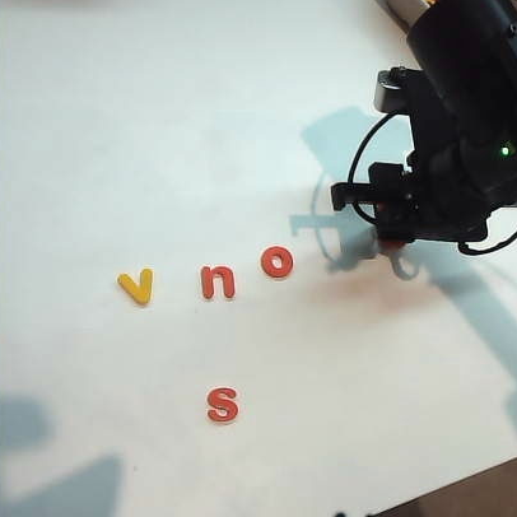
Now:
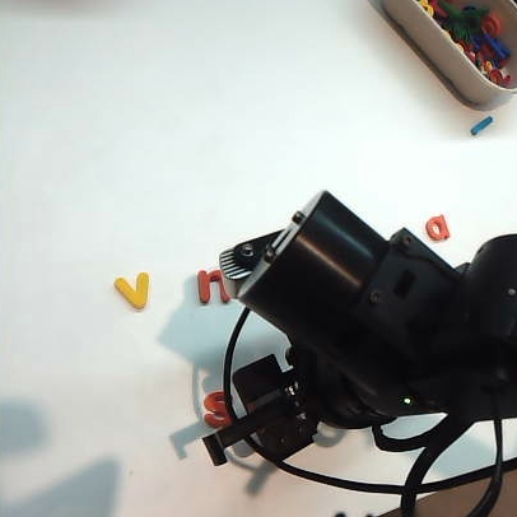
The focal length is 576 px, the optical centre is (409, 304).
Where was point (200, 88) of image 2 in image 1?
[203, 84]
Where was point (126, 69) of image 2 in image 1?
[129, 64]
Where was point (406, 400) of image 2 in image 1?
moved
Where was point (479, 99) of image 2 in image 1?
hidden
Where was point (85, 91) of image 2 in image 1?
[88, 86]
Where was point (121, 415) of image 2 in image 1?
[123, 412]
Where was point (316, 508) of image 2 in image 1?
[318, 505]
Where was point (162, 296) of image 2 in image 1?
[166, 291]
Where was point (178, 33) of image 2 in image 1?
[181, 29]
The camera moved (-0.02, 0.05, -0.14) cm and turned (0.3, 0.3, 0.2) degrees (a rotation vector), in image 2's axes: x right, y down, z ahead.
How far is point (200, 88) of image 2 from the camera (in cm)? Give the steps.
Match in image 1: (203, 84)
Lens distortion: small
Without the rotation = (203, 84) rotated by (-0.3, -0.3, -0.2) degrees = (199, 88)
Disparity in x = 199 − 200 = -1 px, too small to triangulate
Depth by eye ≈ 47.4 cm
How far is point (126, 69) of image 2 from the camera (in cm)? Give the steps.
Match in image 1: (129, 64)
Lens distortion: small
Without the rotation = (129, 64) rotated by (-0.3, -0.3, -0.2) degrees = (125, 68)
Disparity in x = 125 − 126 = -1 px, too small to triangulate
Depth by eye ≈ 45.0 cm
